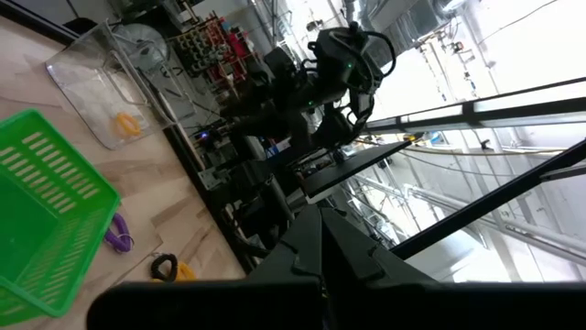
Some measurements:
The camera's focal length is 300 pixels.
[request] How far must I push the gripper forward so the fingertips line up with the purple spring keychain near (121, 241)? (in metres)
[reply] 0.224 metres.
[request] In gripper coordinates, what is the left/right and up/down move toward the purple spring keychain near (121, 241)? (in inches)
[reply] Left 9.2 inches, down 6.3 inches.
